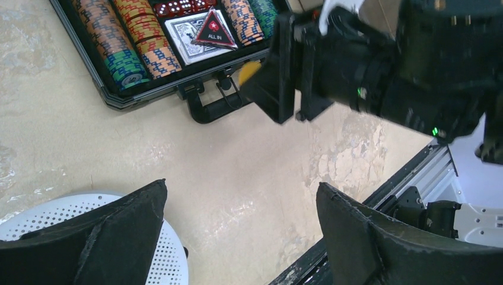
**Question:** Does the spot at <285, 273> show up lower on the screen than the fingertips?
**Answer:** yes

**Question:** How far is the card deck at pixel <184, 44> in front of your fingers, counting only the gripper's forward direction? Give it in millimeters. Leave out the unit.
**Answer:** 259

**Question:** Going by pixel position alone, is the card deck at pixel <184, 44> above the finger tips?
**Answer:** yes

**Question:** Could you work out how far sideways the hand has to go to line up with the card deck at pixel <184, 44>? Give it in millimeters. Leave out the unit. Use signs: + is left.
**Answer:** 90

